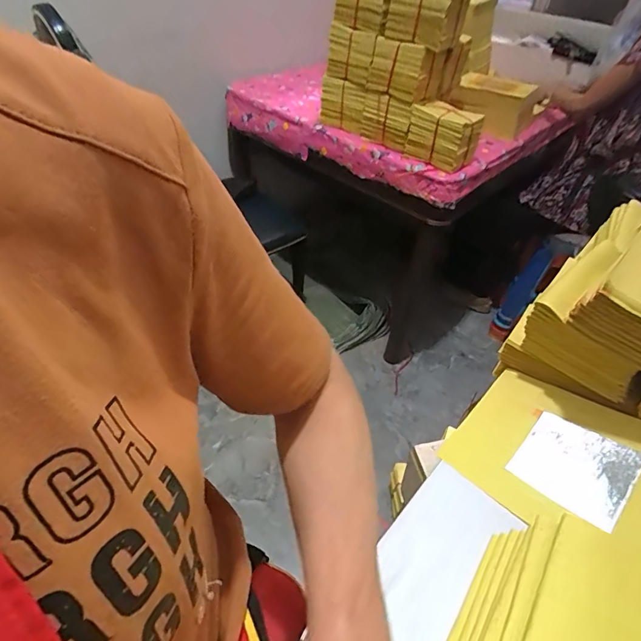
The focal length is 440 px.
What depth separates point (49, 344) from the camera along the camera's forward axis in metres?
0.15

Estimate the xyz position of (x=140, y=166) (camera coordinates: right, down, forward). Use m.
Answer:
(-0.068, -0.058, 0.164)

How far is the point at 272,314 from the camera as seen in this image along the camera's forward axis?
0.25 metres

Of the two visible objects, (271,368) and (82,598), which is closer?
(82,598)

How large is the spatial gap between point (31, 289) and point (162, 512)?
0.10m

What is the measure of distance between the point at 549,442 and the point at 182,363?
0.45m

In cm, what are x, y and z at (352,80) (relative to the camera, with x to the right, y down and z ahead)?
(9.7, -73.4, 133.0)

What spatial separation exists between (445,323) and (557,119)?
36.28 inches

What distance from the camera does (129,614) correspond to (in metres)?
0.16

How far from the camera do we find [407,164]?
126.1 centimetres

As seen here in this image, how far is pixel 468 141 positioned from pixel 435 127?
0.11m

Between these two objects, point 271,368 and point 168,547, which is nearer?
point 168,547

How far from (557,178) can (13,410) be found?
1.84 metres

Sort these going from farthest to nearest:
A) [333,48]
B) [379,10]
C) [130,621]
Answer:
[333,48], [379,10], [130,621]

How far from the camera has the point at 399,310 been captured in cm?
204.7

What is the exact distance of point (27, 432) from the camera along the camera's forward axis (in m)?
0.14

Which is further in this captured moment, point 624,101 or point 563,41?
point 563,41

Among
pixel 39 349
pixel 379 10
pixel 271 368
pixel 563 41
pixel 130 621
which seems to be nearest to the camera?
pixel 39 349

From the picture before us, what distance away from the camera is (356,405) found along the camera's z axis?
32.3 cm

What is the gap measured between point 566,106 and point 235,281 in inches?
72.18

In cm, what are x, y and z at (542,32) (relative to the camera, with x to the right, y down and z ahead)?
(92.7, -120.4, 181.9)

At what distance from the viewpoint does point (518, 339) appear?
542mm

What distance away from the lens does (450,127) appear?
118.2 cm
